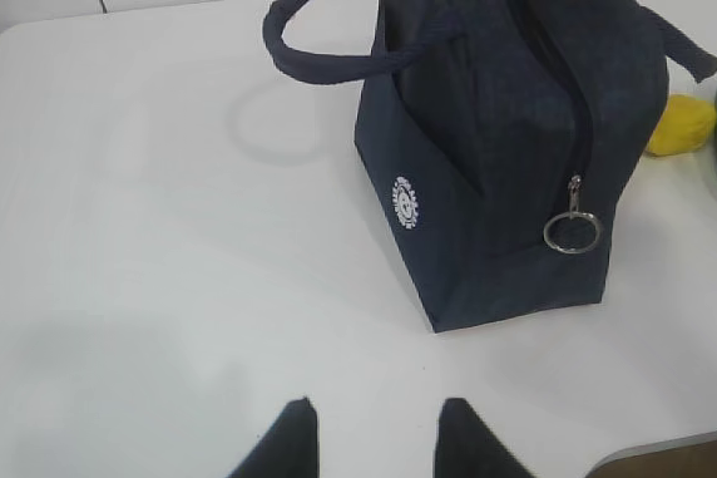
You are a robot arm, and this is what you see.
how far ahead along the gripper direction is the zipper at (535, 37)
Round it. 24 centimeters
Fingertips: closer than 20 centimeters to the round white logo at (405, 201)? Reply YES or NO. NO
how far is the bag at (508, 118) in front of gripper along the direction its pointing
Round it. 19 centimeters
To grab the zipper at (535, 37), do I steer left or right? Right
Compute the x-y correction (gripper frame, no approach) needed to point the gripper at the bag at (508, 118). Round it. Right by 6 centimeters, up by 4 centimeters
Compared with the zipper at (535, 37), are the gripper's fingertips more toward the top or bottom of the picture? Bottom
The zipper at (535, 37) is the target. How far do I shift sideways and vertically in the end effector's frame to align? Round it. Right by 8 centimeters, up by 8 centimeters
